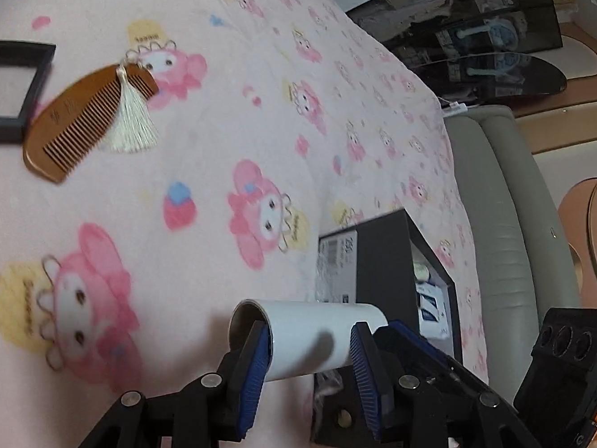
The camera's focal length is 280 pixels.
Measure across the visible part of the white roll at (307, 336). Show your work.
Actual size ~ 3.8 cm
Endpoints: (306, 374), (309, 302)
Size in the image = sqrt((309 - 306)**2 + (374 - 302)**2) = 72 px
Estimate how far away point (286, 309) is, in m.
0.131
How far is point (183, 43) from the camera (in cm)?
17.1
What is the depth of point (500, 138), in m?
1.004
